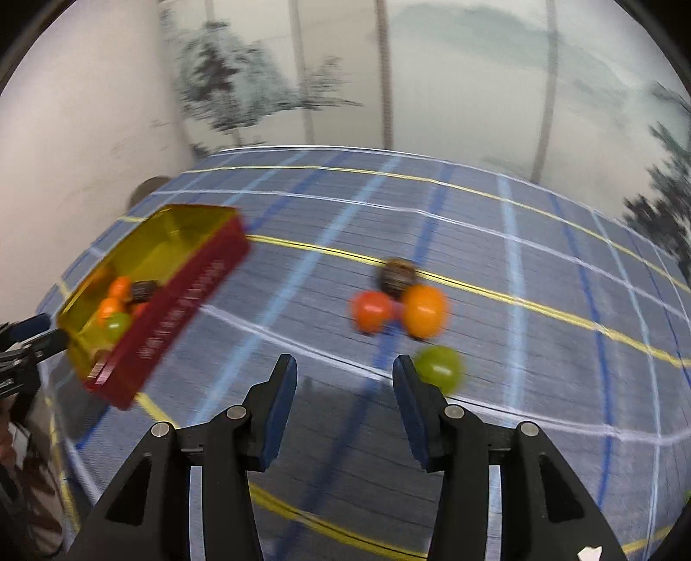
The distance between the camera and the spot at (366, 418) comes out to 6.2 inches.
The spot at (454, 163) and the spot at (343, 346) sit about 16.9 inches from each other.
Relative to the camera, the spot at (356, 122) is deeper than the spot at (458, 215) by 20.1 inches.
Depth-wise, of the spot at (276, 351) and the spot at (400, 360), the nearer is the spot at (400, 360).
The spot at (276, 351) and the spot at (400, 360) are 4.6 inches apart.
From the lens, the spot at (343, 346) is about 7.7 inches away.
